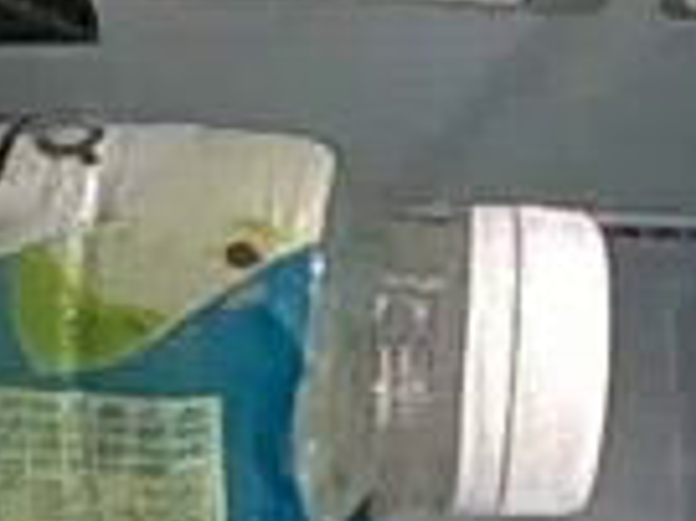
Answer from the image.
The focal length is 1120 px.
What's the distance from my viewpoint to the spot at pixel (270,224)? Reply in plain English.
The camera is 5.1 inches from the spot at pixel (270,224).
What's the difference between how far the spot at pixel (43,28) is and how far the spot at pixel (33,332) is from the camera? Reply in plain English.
I'd say 2.2 inches.
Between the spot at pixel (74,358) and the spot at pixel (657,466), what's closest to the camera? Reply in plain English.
Pretty sure it's the spot at pixel (74,358).
